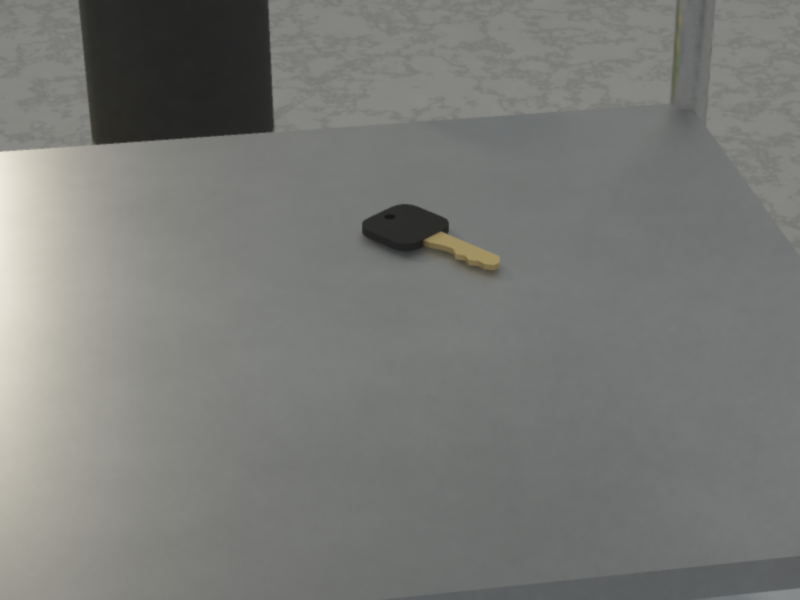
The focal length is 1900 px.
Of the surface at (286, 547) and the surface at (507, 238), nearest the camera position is the surface at (286, 547).
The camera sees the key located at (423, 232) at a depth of 652 mm.
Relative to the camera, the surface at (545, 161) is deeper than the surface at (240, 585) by 220 mm.
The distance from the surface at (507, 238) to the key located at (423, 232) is 29 mm.
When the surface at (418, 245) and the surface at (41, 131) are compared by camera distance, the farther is the surface at (41, 131).
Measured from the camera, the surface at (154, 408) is 562 mm away.
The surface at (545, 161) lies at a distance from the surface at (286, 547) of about 251 mm.
